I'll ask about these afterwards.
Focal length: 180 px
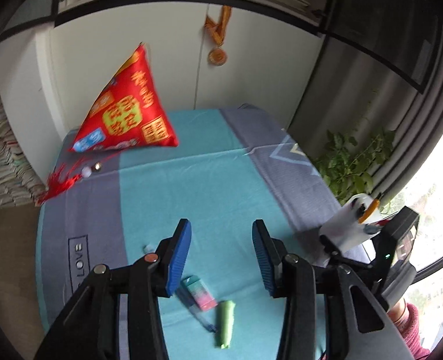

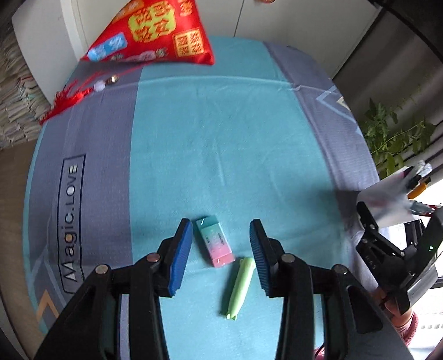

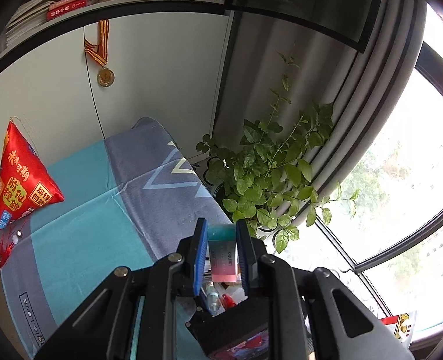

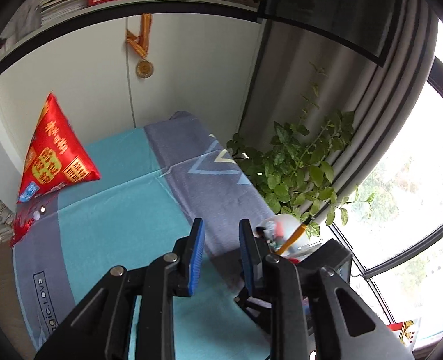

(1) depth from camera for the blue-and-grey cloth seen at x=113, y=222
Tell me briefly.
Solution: The depth is 26.4 centimetres.
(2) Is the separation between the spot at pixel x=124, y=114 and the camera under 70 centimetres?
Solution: Yes
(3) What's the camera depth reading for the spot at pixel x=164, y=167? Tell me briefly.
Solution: Roughly 35.6 centimetres from the viewpoint.
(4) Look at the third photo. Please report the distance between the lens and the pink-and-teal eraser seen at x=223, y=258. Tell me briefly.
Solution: Roughly 11.7 centimetres from the viewpoint.
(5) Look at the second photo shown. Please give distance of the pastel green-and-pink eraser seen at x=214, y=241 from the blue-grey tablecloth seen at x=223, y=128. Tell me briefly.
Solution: Around 13.0 centimetres, point to point.
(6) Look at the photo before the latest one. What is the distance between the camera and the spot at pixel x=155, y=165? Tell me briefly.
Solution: 35.6 centimetres or so.
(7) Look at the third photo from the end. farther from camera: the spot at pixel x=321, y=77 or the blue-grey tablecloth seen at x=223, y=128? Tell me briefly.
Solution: The spot at pixel x=321, y=77 is further.
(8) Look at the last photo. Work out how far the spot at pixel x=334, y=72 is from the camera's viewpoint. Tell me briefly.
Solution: The camera is 43.6 centimetres from the spot at pixel x=334, y=72.
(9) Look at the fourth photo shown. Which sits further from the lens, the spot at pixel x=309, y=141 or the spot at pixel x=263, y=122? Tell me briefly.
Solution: The spot at pixel x=263, y=122 is the farther one.
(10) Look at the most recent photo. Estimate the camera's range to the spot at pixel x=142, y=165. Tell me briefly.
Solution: Close to 35.0 centimetres.
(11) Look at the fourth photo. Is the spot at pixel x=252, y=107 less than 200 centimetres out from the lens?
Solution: Yes
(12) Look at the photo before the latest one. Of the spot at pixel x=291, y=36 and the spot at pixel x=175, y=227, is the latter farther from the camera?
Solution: No
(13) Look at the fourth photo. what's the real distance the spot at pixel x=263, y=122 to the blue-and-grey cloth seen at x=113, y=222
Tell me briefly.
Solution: Approximately 79.7 centimetres.
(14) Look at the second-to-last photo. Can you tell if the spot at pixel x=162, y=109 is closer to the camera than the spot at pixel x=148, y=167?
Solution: No
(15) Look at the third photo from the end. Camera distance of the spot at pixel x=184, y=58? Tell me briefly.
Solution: Looks like 23.1 centimetres.
